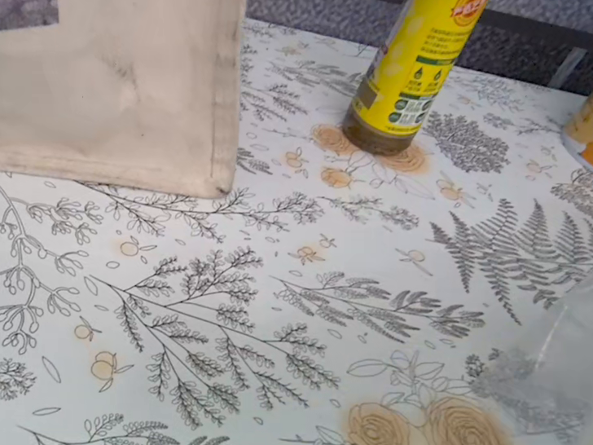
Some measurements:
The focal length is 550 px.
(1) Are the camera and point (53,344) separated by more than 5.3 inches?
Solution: yes
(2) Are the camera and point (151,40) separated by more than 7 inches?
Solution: yes
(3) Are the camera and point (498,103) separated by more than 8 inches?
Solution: yes
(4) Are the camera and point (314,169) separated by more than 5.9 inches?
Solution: yes
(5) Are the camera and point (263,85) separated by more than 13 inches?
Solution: yes
